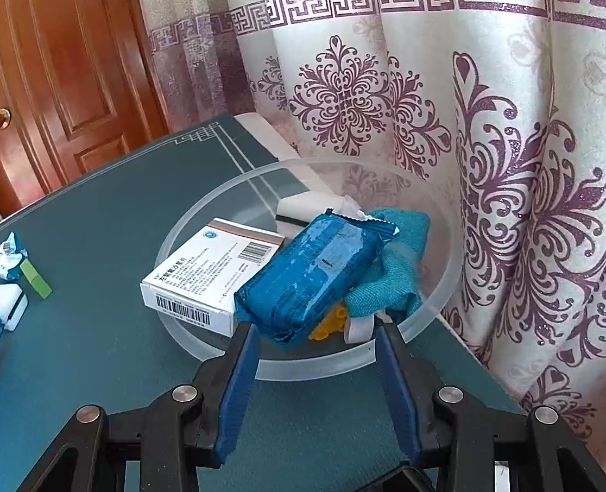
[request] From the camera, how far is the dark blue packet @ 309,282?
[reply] It's about 17.2cm away.
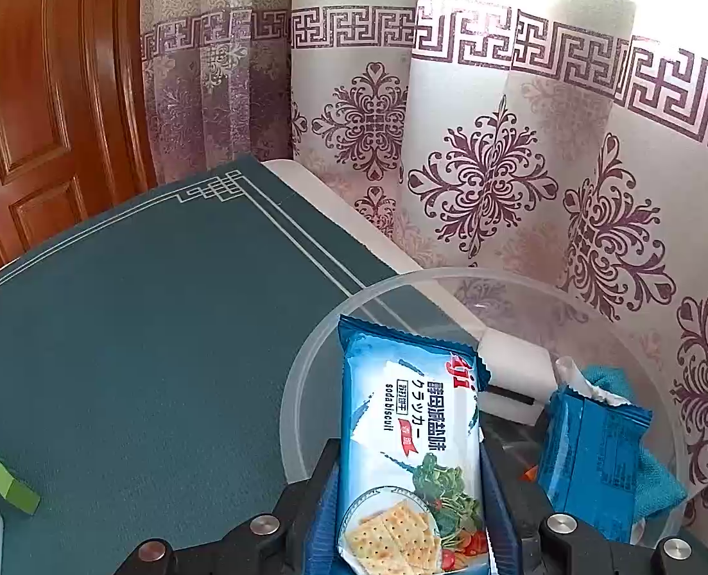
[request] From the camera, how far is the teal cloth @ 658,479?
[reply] It's about 12.7cm away.
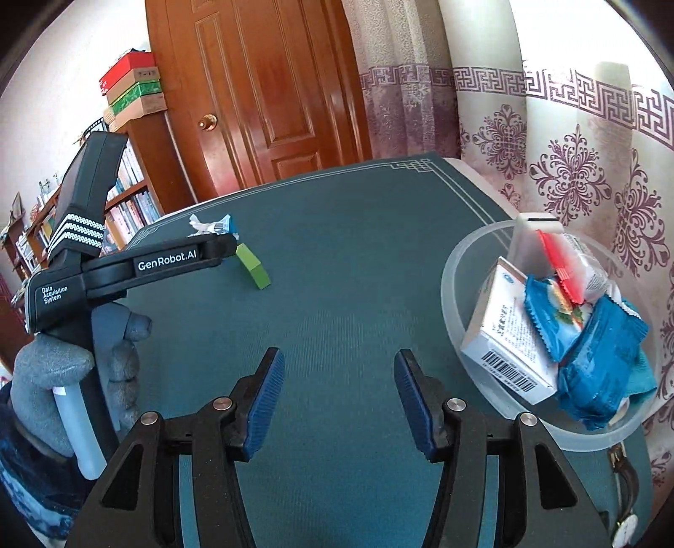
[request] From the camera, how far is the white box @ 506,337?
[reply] It's about 11.0cm away.
